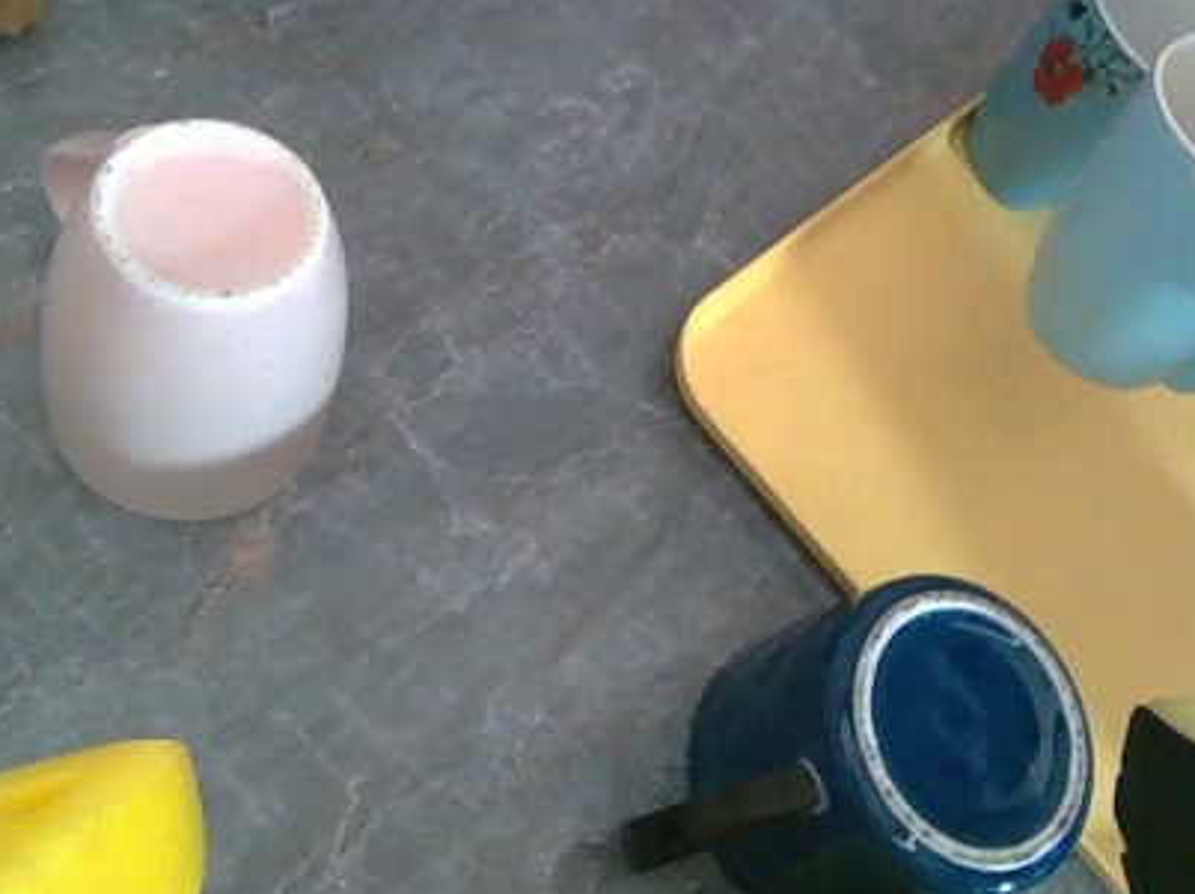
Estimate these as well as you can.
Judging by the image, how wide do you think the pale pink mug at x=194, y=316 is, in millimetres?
73 mm
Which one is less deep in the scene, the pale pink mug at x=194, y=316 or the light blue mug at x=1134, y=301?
the pale pink mug
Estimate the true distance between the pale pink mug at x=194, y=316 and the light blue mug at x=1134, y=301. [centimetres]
28.0 cm
